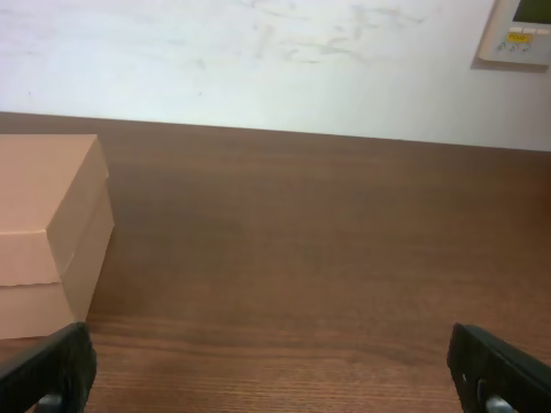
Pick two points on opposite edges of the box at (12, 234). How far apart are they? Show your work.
Physical span ≈ 15.7 cm
Edges: (12, 135), (12, 337)
Span in the image = 337 - 135 = 202 px
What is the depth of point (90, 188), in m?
0.299
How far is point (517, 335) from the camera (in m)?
0.312
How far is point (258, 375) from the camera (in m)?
0.263
